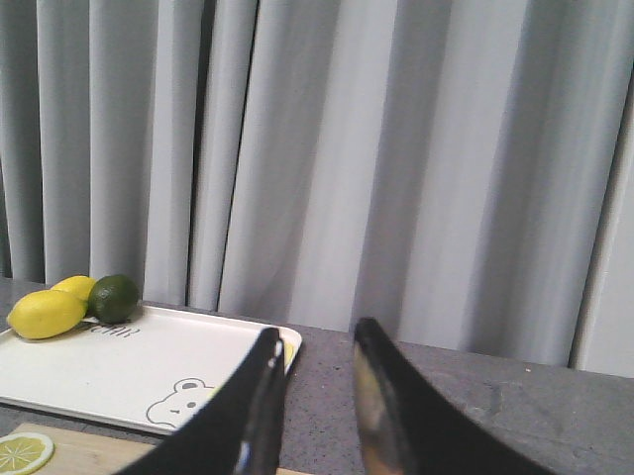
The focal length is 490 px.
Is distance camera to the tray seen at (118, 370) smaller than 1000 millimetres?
Yes.
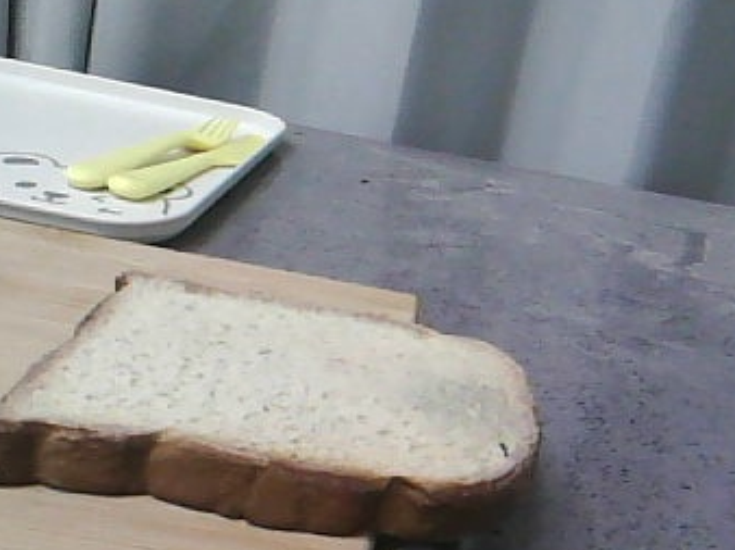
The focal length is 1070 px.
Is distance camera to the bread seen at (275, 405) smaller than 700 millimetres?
Yes.
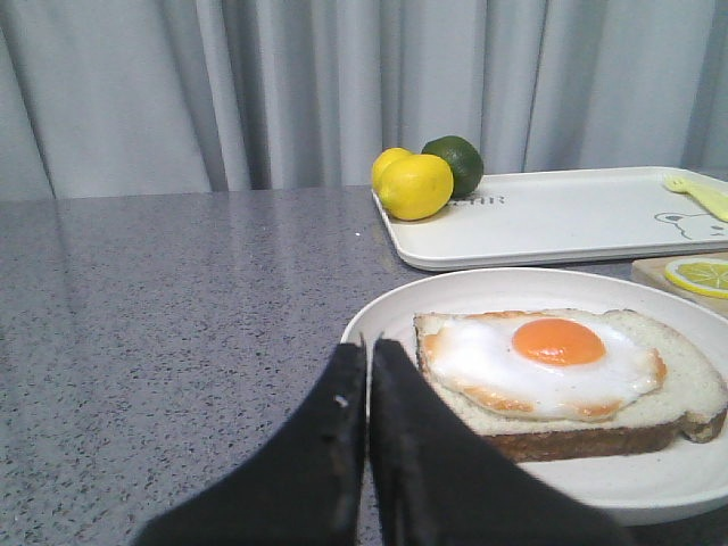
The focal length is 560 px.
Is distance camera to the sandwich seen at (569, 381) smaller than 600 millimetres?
Yes.
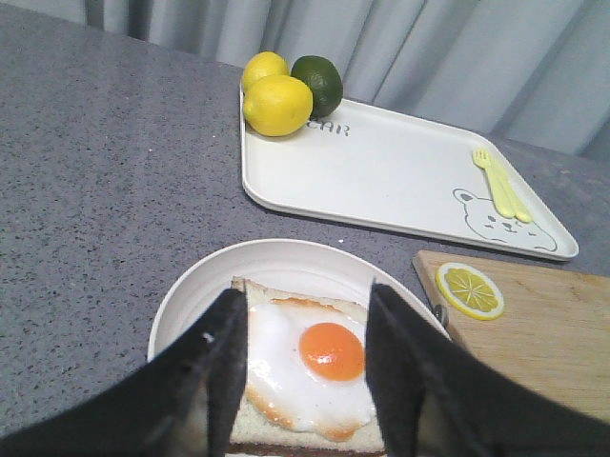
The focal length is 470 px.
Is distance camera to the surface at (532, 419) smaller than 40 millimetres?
No.
